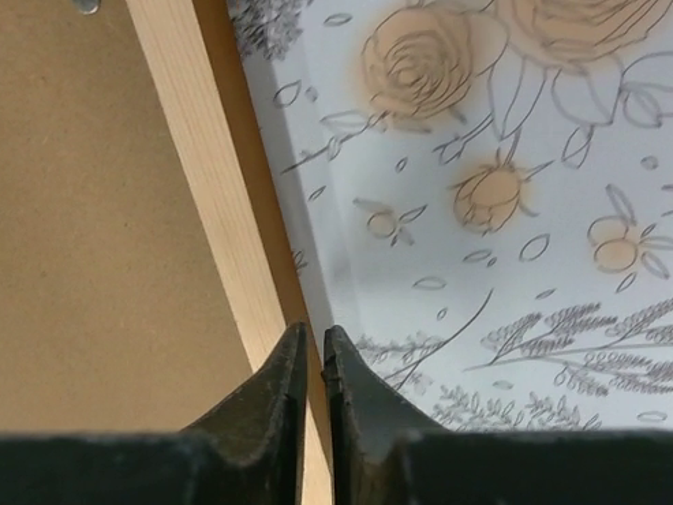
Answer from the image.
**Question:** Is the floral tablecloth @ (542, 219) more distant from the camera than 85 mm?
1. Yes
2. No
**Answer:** 1

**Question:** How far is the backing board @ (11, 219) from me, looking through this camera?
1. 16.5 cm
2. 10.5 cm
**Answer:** 1

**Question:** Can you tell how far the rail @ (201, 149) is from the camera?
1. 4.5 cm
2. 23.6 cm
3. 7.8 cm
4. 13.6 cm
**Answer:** 4

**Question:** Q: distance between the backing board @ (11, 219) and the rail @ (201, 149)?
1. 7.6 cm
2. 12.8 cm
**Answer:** 1

